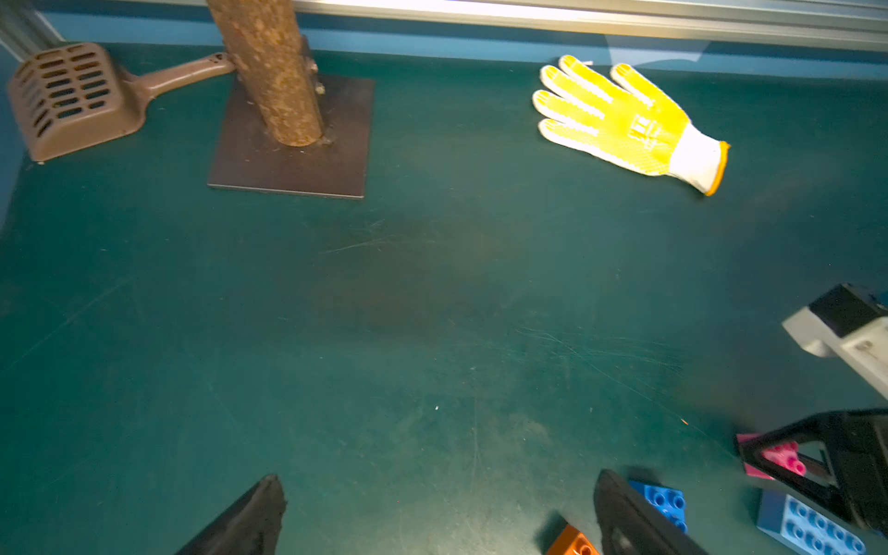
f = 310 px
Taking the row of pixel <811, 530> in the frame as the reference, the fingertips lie above it.
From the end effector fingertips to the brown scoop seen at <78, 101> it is 44.1 cm.
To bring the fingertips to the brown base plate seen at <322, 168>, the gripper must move 11.7 cm to the left, 5.1 cm up and 26.7 cm forward.
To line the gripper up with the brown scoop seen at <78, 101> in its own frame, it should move 33.2 cm to the left and 10.7 cm up.
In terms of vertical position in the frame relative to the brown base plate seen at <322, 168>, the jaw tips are further down.
